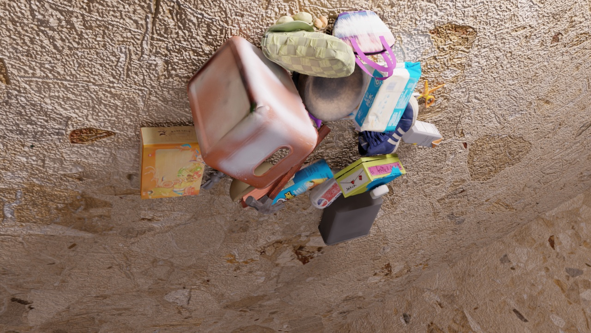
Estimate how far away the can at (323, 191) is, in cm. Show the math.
Edges: (311, 202), (339, 186)
True size across the line of sight ≈ 10.5 cm
Apparent size = √((339 - 311)² + (202 - 186)²) = 32 px
Focal length ≈ 420 px
Distance from the camera = focal length × true size / apparent size = 420 × 10.5 / 32 = 137.8 cm
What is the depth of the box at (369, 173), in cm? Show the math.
Edges: (338, 184), (400, 160)
True size across the line of sight ≈ 20.8 cm
Apparent size = √((400 - 338)² + (184 - 160)²) = 66 px
Distance from the camera = focal length × true size / apparent size = 420 × 20.8 / 66 = 132.4 cm
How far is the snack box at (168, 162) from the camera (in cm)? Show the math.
Edges: (173, 126), (173, 196)
True size across the line of sight ≈ 16.9 cm
Apparent size = 196 - 126 = 70 px
Distance from the camera = focal length × true size / apparent size = 420 × 16.9 / 70 = 101.4 cm
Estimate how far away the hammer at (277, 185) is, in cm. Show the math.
Edges: (243, 207), (330, 129)
True size across the line of sight ≈ 32.3 cm
Apparent size = √((330 - 243)² + (207 - 129)²) = 117 px
Distance from the camera = focal length × true size / apparent size = 420 × 32.3 / 117 = 115.9 cm
